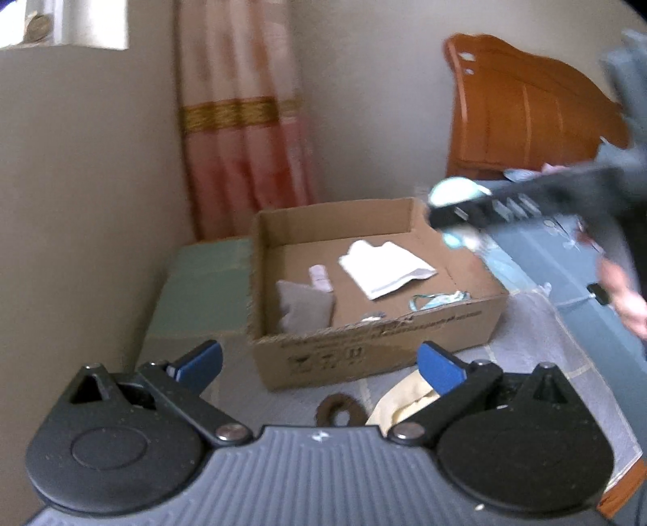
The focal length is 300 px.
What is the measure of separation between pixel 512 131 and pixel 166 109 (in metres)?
1.22

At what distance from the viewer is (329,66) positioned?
35.72 inches

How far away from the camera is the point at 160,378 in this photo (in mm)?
80

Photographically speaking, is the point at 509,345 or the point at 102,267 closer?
the point at 102,267

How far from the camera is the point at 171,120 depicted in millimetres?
537

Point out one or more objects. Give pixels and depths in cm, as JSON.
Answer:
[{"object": "grey-checked bedspread", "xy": [538, 352], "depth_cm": 28.8}, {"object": "grey cloth", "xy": [303, 308], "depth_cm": 31.7}, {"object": "yellow cloth", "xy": [404, 399], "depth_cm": 23.8}, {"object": "brown scrunchie", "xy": [341, 407], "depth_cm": 25.6}, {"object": "pink curtain", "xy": [242, 134], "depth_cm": 64.0}, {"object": "white cloth", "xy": [383, 269], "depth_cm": 37.3}]

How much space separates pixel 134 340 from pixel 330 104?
3.305 feet

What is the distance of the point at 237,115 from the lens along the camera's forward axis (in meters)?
0.61

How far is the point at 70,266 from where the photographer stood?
0.713ft

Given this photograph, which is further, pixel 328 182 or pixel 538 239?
pixel 328 182

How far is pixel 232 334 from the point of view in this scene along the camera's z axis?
1.102 ft

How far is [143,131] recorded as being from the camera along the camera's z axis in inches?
15.72

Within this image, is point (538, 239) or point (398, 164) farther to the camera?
point (398, 164)

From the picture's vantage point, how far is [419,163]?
3.882ft

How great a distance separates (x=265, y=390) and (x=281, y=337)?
8.3 cm

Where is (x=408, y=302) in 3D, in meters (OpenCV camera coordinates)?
(0.104, 0.036, 0.345)

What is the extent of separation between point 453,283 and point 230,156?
561 millimetres

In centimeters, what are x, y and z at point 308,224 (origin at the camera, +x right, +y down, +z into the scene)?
(-1.8, -7.1, 45.2)
